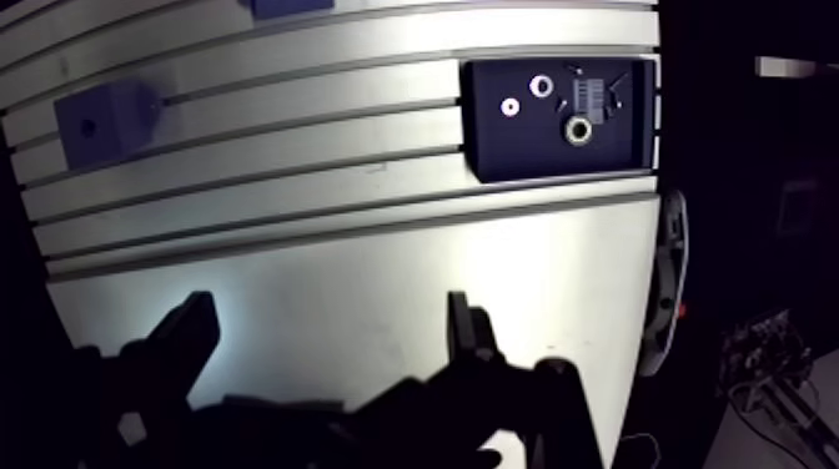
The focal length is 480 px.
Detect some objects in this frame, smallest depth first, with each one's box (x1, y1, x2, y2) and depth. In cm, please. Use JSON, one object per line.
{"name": "purple block", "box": [55, 80, 161, 170], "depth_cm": 37.4}
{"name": "metal ring", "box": [529, 75, 554, 99], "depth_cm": 46.7}
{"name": "metal ring", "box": [501, 97, 521, 117], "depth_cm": 47.3}
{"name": "metal ring", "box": [564, 116, 593, 147], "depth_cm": 49.0}

